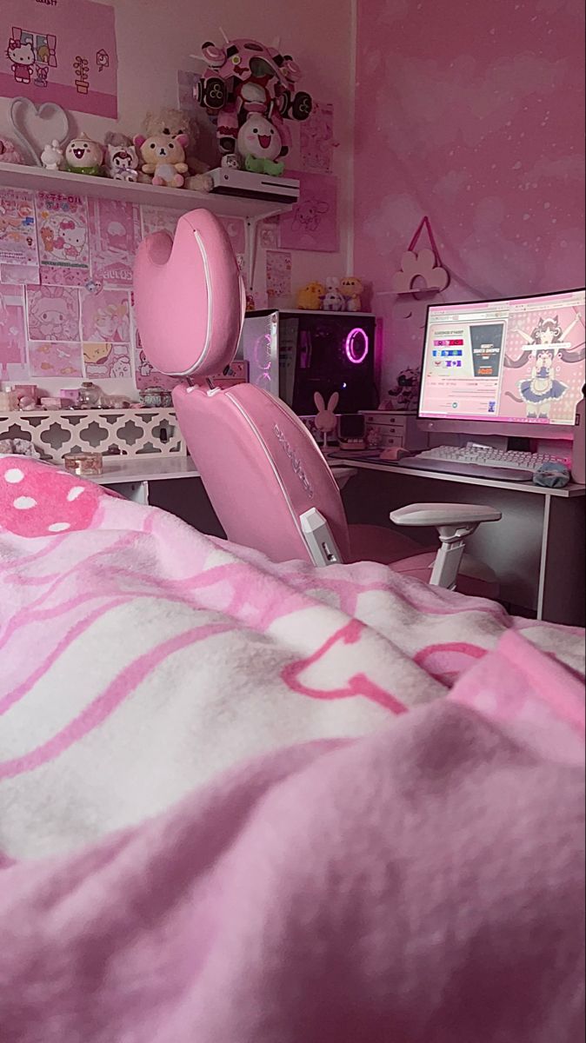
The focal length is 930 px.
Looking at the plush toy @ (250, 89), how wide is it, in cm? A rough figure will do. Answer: Something like 36 cm.
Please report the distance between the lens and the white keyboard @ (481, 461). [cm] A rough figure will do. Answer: Close to 247 cm.
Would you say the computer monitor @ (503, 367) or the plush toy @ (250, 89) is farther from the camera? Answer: The plush toy, I'd say.
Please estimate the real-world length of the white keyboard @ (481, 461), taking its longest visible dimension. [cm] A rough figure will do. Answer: Looks like 46 cm.
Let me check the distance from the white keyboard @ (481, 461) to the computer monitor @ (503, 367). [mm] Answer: Roughly 431 mm in a straight line.
